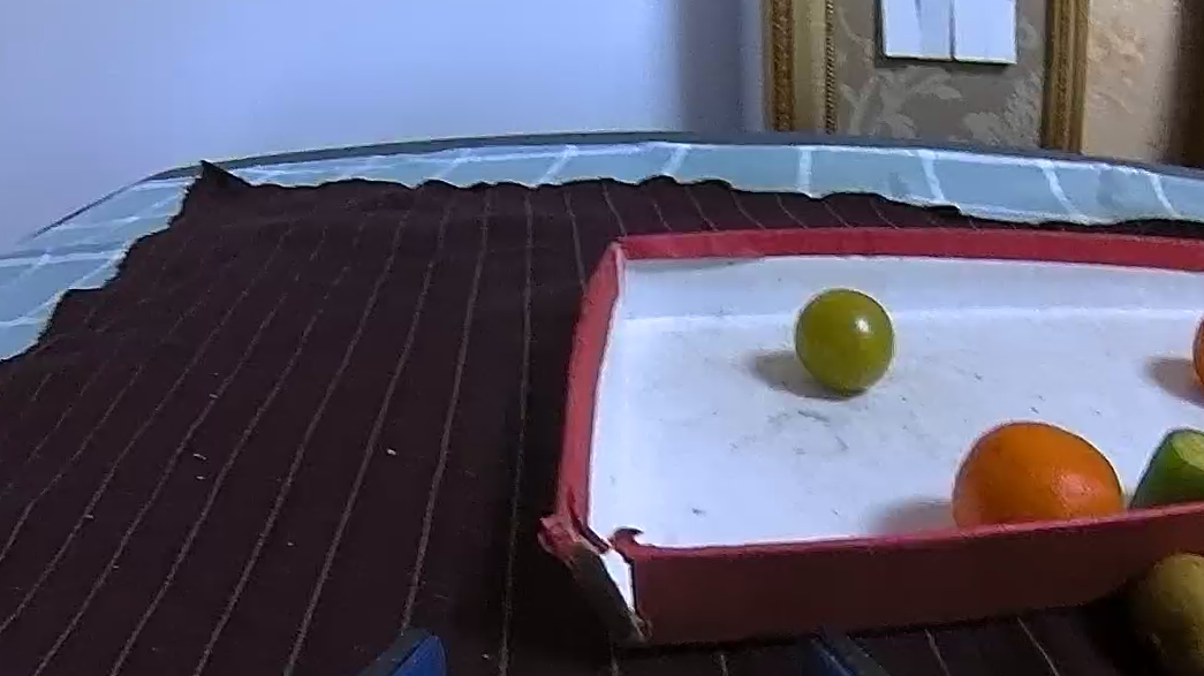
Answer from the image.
What's the minimum gripper opening that fits around the green fruit at 841,335?
Approximately 33 mm

Between the green fruit at 841,335 and the red-rimmed white tray, which is nearer the lens?
The red-rimmed white tray

